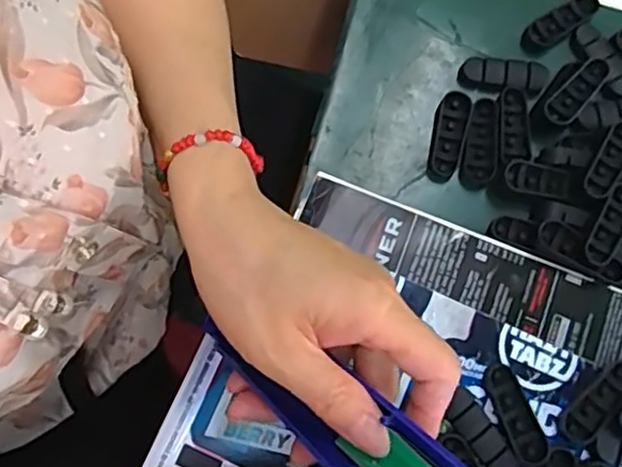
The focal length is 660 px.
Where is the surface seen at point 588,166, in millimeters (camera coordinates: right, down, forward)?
(147, -36, 348)

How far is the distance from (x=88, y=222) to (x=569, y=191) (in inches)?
9.45

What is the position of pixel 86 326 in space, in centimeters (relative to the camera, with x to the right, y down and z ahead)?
(-11.2, 4.6, 33.5)

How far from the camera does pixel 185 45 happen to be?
12.30 inches

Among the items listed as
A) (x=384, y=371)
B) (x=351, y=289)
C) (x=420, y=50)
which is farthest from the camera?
(x=420, y=50)

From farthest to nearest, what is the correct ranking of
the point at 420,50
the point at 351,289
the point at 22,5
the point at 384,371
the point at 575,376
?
the point at 420,50 > the point at 575,376 > the point at 384,371 > the point at 351,289 > the point at 22,5

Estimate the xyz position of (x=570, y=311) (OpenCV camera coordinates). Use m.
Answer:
(0.136, 0.040, 0.349)

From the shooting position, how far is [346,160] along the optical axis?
36.5cm

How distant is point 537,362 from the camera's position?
0.343 meters

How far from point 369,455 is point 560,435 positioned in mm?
119

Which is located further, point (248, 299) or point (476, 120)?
point (476, 120)

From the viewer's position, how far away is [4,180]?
0.240 m

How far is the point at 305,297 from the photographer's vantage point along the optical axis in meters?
0.258

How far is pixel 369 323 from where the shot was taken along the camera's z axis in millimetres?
258

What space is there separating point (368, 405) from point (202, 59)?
0.176m

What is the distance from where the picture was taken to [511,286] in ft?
1.139

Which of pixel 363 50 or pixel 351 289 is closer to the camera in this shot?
pixel 351 289

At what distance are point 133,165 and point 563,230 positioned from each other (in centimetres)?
21.7

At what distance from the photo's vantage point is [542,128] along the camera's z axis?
36.2 centimetres

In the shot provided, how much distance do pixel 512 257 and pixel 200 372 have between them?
0.171 metres

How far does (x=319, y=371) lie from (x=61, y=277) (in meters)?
0.120

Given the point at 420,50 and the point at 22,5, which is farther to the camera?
the point at 420,50

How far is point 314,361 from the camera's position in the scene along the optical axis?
0.265m
